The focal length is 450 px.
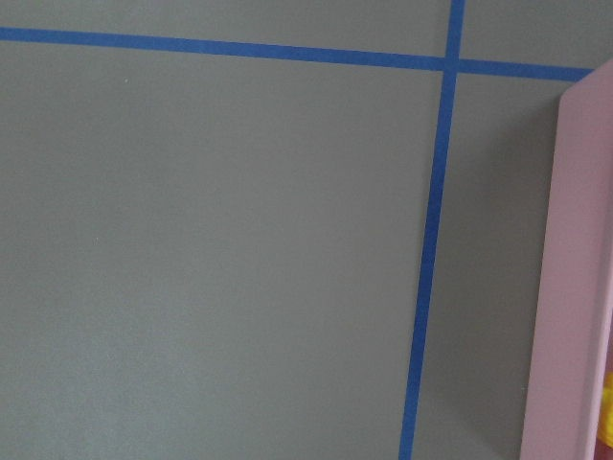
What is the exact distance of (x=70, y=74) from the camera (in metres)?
0.351

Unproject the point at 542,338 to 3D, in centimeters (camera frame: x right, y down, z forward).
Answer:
(17.0, 7.7, 32.1)

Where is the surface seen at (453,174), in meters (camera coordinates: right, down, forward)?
(0.111, -0.044, 0.336)

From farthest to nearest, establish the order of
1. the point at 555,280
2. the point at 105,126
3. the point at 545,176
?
the point at 105,126 → the point at 545,176 → the point at 555,280

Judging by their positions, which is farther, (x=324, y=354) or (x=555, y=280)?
(x=324, y=354)

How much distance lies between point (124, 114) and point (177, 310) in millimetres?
161

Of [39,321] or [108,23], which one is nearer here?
[108,23]

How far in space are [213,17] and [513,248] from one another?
0.288m

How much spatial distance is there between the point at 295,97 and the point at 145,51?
0.404ft

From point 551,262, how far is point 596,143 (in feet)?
0.299

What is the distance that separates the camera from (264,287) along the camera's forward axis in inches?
13.93

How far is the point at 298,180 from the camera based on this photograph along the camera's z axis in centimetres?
34.5

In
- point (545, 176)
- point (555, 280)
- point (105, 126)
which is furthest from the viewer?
point (105, 126)

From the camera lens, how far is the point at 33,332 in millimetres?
371

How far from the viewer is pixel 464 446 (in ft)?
1.151

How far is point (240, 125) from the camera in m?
0.345

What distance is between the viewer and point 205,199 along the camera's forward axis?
352mm

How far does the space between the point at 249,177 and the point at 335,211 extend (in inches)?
2.84

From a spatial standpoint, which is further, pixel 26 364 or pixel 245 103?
pixel 26 364

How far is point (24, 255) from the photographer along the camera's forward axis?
1.201ft

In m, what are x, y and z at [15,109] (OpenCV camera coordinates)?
(-0.234, -0.099, 0.357)

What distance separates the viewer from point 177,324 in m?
0.361

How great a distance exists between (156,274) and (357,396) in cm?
18.8
